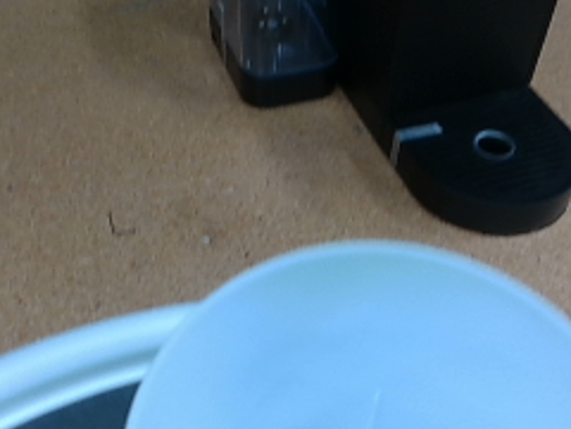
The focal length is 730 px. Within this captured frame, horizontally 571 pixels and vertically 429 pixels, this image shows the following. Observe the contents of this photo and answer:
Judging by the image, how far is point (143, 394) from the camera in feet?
0.345

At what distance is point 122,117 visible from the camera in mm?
546

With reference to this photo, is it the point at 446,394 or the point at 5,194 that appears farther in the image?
the point at 5,194

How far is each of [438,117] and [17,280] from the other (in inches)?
11.61

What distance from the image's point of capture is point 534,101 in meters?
0.527

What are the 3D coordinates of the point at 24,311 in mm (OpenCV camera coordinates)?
(-149, 55, 424)

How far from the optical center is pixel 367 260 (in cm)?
12.2

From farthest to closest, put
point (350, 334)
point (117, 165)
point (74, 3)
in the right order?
point (74, 3) > point (117, 165) > point (350, 334)

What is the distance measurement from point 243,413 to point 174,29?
53.0cm

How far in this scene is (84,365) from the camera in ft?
0.617

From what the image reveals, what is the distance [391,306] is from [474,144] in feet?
1.261

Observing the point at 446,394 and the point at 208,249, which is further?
the point at 208,249

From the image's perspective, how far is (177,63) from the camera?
597 mm

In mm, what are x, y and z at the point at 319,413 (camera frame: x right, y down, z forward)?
(8, 44, 160)

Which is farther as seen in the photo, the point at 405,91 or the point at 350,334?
the point at 405,91

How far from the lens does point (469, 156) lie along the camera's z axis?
0.485 meters

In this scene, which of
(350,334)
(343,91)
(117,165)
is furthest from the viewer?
(343,91)

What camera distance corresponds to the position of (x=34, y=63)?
590 millimetres

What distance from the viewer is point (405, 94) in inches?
19.72

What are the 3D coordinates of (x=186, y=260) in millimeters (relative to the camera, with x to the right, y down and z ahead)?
(-61, 29, 452)

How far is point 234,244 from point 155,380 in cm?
35.5

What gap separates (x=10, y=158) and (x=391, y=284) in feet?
1.447
